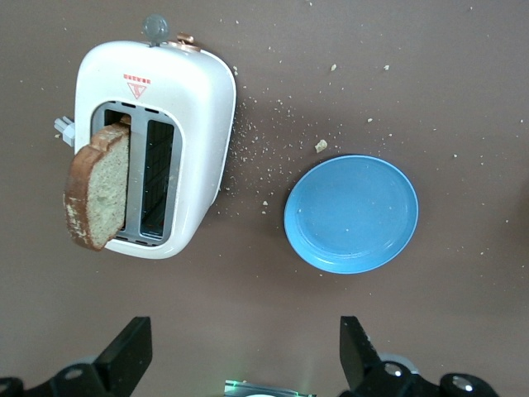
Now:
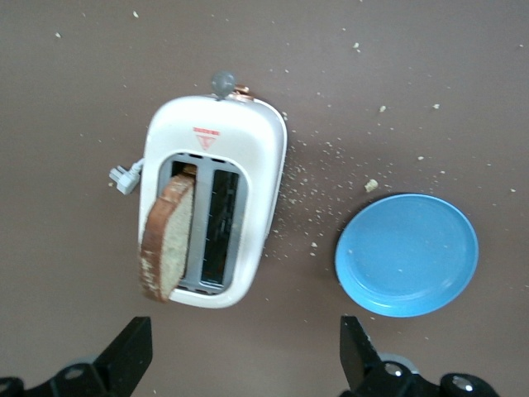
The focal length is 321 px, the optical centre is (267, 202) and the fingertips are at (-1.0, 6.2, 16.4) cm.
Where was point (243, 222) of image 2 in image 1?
[179, 175]
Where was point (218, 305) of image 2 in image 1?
[158, 256]
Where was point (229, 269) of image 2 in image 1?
[168, 221]
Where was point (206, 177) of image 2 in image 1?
[140, 127]
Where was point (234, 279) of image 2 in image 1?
[173, 230]
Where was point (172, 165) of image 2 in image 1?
[104, 113]
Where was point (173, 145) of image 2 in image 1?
[104, 93]
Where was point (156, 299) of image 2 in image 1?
[87, 247]
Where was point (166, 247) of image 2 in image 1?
[94, 195]
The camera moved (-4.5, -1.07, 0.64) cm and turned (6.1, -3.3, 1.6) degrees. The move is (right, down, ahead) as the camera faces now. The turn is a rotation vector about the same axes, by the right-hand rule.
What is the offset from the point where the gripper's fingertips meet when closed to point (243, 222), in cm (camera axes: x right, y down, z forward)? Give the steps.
In image 1: (179, 175)
Lens distortion: small
With the camera's turn undone = (179, 175) rotated by (-6.1, 3.3, -1.6) degrees = (199, 212)
Shift in x = 199 − 243 = -44 px
Pixels from centre = 199 − 267 = -68 px
Depth = (focal length × move right − pixels from centre × move ahead) / shift = (321 × (-4.5) − (-68) × 0.64) / (-44) = (-1444.5 − (-43.52)) / (-44) = -1400.98 / (-44) = 31.8 cm
Right of the camera = (x − centre x) × depth / focal length = (243 − 267) × 31.8 / 321 = -2.4 cm
Down from the camera = (y − centre y) × depth / focal length = (222 − 202) × 31.8 / 321 = 2.0 cm
Offset = (right, down, depth) − fingertips = (-2.4, 2.0, 31.8) − (-1.0, 6.2, 16.4) = (-1.4, -4.2, 15.4) cm
Between the fingers? no
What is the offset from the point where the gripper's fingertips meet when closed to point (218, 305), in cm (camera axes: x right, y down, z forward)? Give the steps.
In image 1: (158, 256)
Lens distortion: small
With the camera's turn undone = (158, 256) rotated by (-6.1, 3.3, -1.6) degrees = (178, 293)
Shift in x = 178 − 218 = -40 px
Pixels from centre = 178 − 267 = -89 px
Depth = (focal length × move right − pixels from centre × move ahead) / shift = (321 × (-4.5) − (-89) × 0.64) / (-40) = (-1444.5 − (-56.96)) / (-40) = -1387.54 / (-40) = 34.7 cm
Right of the camera = (x − centre x) × depth / focal length = (218 − 267) × 34.7 / 321 = -5.3 cm
Down from the camera = (y − centre y) × depth / focal length = (305 − 202) × 34.7 / 321 = 11.1 cm
Offset = (right, down, depth) − fingertips = (-5.3, 11.1, 34.7) − (-1.0, 6.2, 16.4) = (-4.3, 4.9, 18.3) cm
Between the fingers? no
